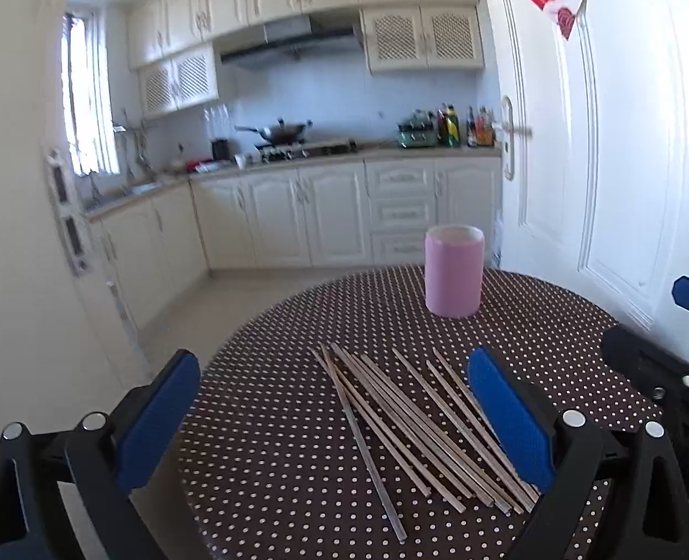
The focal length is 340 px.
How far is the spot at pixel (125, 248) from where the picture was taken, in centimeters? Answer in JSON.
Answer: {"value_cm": 145.8}
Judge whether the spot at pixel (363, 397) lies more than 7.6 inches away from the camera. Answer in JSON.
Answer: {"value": true}
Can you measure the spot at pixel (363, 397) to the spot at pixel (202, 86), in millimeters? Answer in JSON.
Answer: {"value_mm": 2413}
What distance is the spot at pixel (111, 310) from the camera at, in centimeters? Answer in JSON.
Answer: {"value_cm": 31.7}
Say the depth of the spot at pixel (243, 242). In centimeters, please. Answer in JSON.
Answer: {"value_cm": 216.1}
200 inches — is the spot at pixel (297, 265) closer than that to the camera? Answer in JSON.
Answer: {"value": true}
